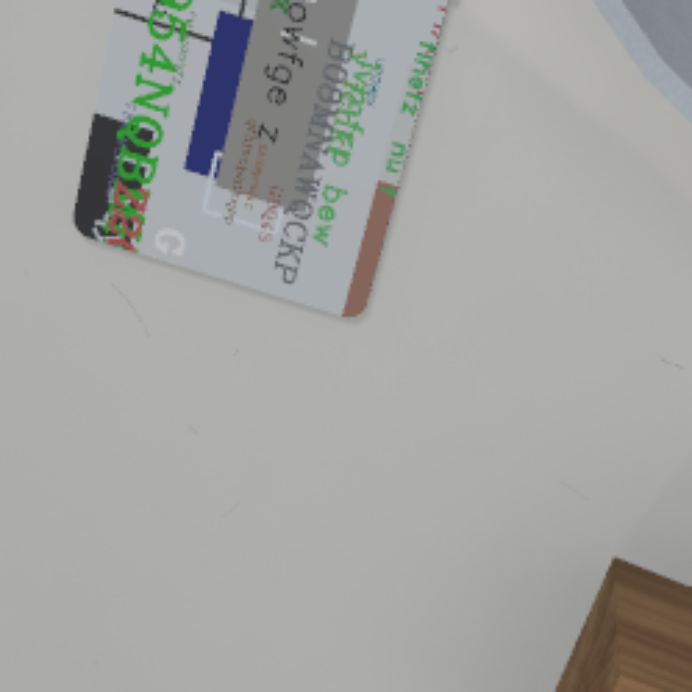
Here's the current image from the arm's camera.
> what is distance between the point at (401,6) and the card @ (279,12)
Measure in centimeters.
2.1 centimeters
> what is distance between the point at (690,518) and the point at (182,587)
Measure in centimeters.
9.7 centimeters
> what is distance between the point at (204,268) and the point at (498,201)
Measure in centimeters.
5.3 centimeters
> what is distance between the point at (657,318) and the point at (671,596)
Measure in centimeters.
4.9 centimeters
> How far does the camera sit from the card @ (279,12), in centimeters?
21.4 centimeters
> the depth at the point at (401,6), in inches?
8.3 inches
